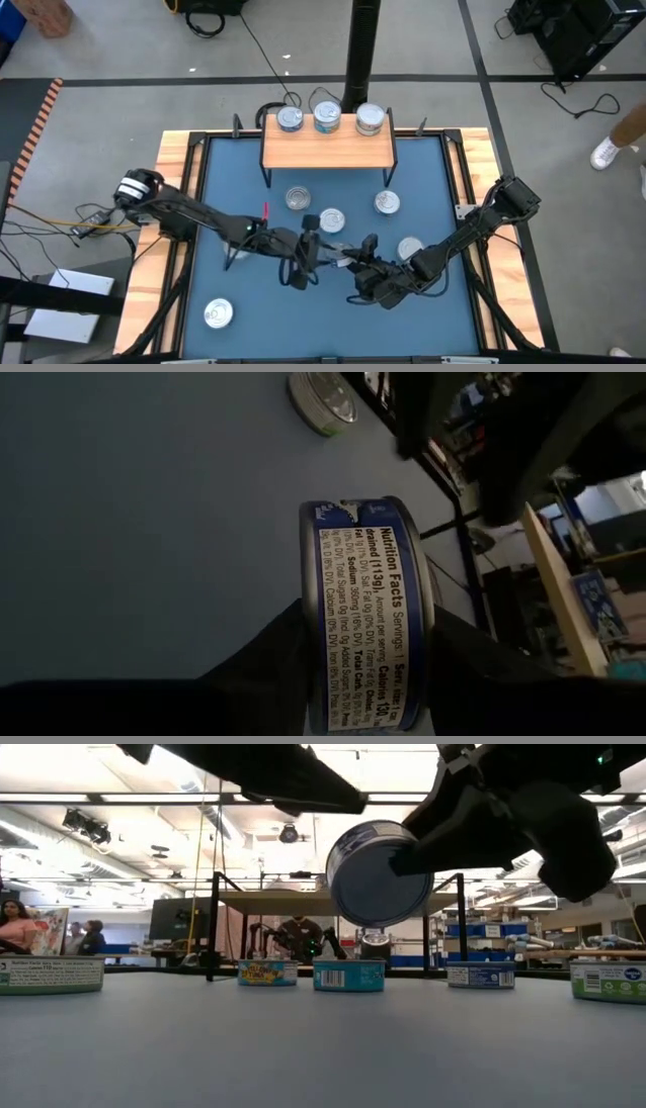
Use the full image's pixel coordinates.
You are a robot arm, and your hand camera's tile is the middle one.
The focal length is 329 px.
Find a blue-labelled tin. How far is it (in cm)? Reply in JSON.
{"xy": [376, 623], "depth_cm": 8.4}
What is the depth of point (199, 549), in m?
0.21
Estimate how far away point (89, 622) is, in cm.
14.9
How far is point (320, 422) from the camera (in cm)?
35.6
